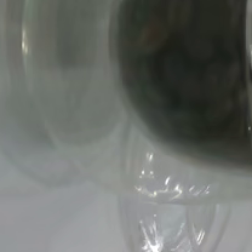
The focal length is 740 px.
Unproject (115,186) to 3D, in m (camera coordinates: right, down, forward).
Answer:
(-0.004, 0.023, 0.280)

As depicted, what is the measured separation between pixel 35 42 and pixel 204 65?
0.071 meters

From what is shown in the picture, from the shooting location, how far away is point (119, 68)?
0.207 meters

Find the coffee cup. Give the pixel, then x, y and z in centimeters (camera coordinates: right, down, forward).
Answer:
(201, 49), at (1.9, -1.9, 18.3)

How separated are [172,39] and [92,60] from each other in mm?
77

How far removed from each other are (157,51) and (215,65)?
0.75 inches

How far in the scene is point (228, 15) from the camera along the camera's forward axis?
0.177 metres

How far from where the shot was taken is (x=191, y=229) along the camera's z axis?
0.338 meters

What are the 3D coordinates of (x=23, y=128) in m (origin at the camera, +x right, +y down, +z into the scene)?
(-0.032, 0.001, 0.234)

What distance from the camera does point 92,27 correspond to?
0.852 feet

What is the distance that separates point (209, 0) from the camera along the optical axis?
0.182 meters

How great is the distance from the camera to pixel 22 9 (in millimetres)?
229

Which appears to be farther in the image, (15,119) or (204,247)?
(204,247)

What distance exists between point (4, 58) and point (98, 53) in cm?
4.9

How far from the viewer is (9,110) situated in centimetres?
22.7

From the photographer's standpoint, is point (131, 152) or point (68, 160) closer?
point (68, 160)

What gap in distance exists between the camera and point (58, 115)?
0.248 meters
